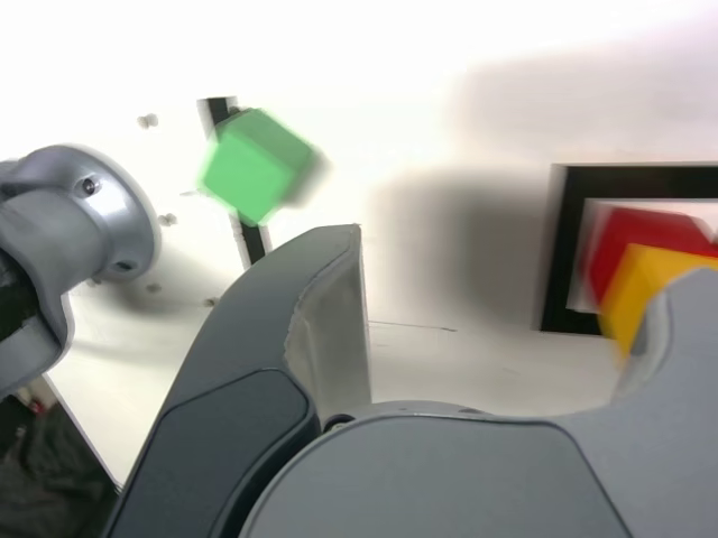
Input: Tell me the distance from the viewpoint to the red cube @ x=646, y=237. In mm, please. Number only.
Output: 192
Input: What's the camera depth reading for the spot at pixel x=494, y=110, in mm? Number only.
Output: 210
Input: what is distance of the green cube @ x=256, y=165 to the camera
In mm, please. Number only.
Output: 212
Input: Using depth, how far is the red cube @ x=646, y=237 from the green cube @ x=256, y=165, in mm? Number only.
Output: 182
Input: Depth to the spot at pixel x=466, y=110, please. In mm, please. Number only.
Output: 213
